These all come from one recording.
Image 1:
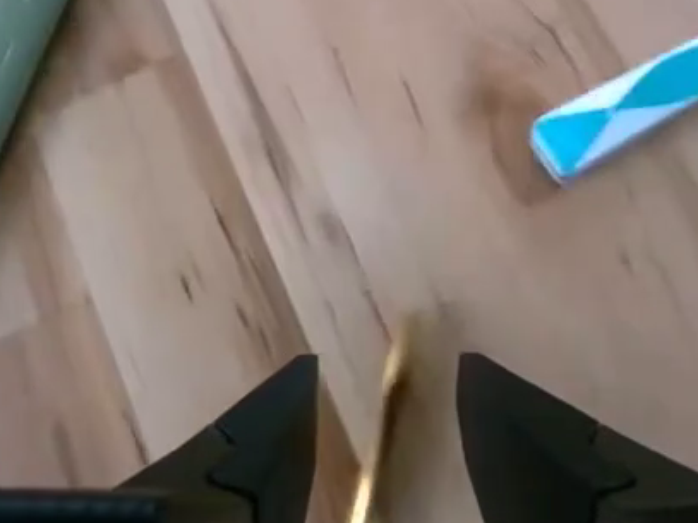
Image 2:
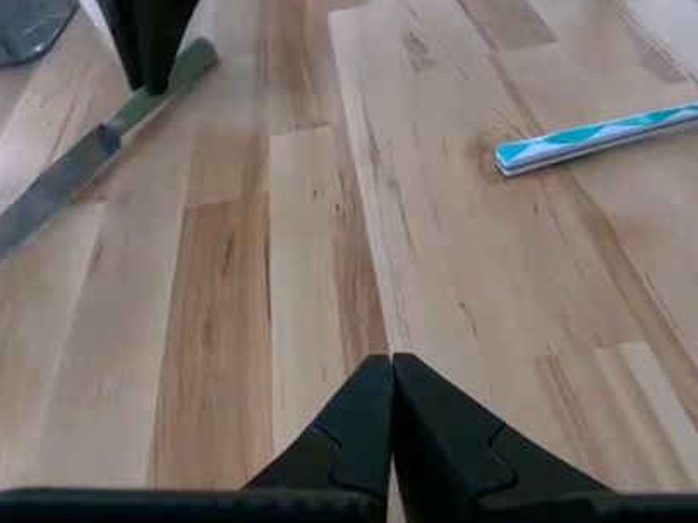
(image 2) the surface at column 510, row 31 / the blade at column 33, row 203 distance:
28.7 centimetres
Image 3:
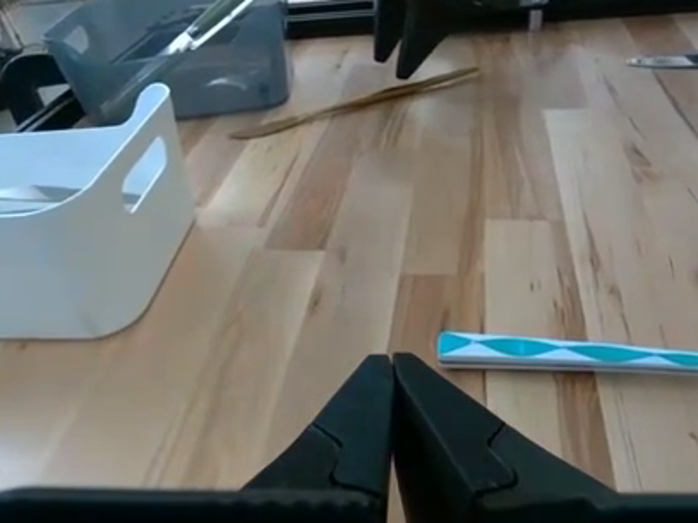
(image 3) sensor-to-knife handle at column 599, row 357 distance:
22.8 centimetres
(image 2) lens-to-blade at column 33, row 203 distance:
28.9 centimetres
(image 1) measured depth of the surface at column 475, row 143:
12.6 centimetres
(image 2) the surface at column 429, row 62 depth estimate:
32.9 centimetres
